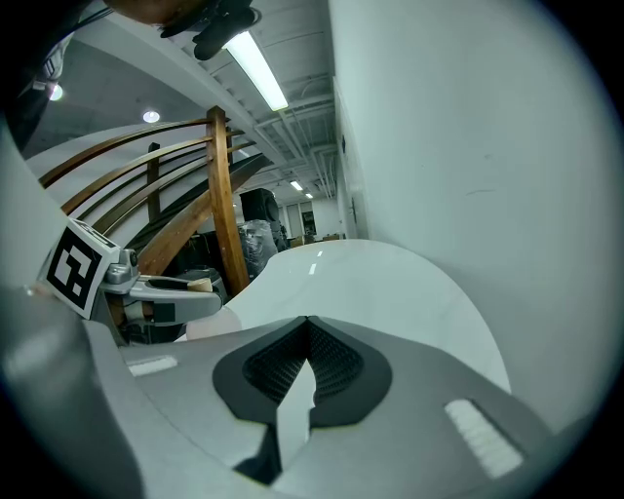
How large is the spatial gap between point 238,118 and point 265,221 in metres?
1.30

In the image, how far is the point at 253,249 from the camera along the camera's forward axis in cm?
161.2

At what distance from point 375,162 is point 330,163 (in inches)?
98.63

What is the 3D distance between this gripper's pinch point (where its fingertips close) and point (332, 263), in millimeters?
423

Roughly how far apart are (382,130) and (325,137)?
83.91 inches

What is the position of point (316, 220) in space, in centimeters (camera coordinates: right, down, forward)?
(15.1, -74.8, 403.4)

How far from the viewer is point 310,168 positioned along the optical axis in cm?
294.0

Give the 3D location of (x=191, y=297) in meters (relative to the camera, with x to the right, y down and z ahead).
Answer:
(-0.123, 0.052, 0.126)

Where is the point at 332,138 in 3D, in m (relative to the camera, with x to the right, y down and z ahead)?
(0.359, -1.776, 2.091)

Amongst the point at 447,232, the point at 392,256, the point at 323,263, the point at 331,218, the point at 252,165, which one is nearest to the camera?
the point at 447,232

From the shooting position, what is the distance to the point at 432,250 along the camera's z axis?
325 mm

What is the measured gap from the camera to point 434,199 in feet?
0.93

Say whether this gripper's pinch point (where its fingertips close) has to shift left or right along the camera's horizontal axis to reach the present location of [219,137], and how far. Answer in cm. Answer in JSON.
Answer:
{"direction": "left", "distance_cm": 82.7}

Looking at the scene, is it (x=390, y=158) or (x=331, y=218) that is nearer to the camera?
(x=390, y=158)

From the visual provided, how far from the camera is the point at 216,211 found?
1138 millimetres

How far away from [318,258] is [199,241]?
1487 mm

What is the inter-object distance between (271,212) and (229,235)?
143.1cm

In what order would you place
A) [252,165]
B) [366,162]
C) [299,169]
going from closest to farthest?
[366,162] < [252,165] < [299,169]

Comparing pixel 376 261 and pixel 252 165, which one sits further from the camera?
pixel 252 165

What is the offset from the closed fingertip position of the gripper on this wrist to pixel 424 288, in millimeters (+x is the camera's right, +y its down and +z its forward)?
(226, 26, 135)

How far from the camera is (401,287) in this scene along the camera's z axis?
0.908 feet

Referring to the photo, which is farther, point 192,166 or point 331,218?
point 331,218

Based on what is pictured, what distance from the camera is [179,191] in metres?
1.83

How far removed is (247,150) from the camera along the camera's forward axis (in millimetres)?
2438

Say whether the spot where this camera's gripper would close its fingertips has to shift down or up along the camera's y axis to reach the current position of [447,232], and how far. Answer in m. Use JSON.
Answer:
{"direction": "up", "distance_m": 0.087}

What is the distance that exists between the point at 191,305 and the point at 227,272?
1273 mm

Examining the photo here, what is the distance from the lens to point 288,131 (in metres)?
1.72
